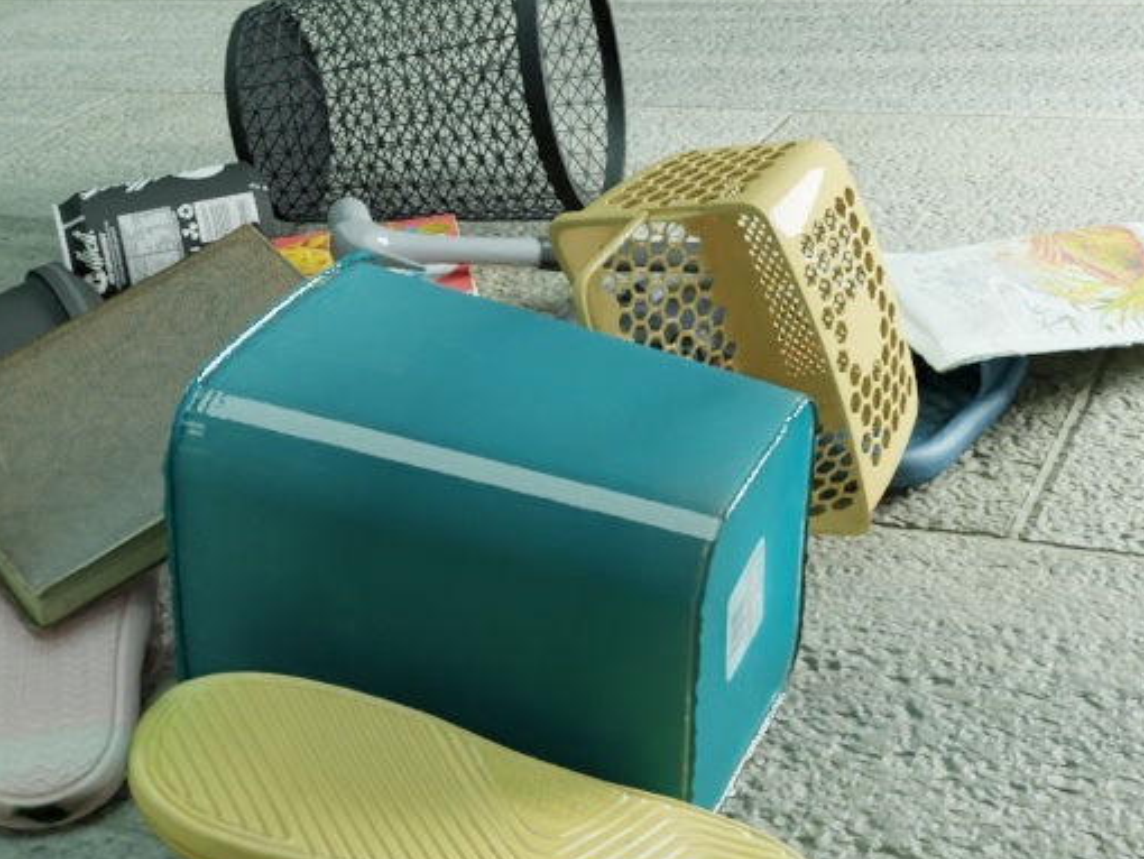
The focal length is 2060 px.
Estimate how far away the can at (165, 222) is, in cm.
144.1
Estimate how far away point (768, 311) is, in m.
0.919
